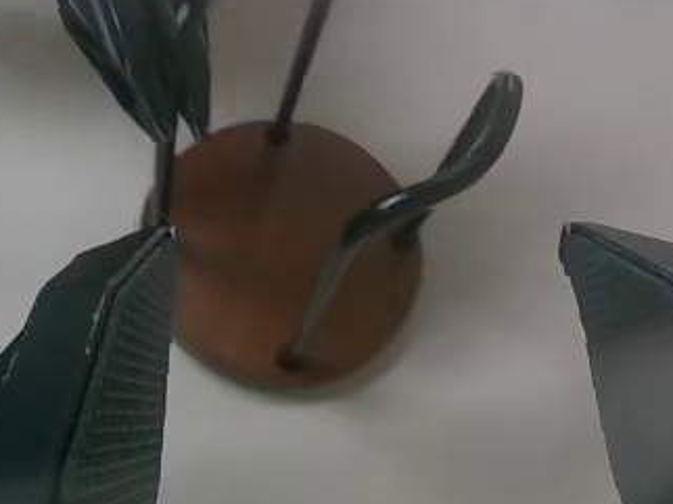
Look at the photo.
The scene depth at the spot at <145, 107> is 201 millimeters.
In this image, the depth of the spot at <435, 346> is roughly 295 millimeters.
Seen from the camera, the spot at <38, 237> lies at a depth of 306 millimeters.
Of the spot at <651, 488> and the spot at <141, 201>, the camera is closer to the spot at <651, 488>.
From the viewpoint of this photo, the spot at <327, 191> is 310 millimeters away.
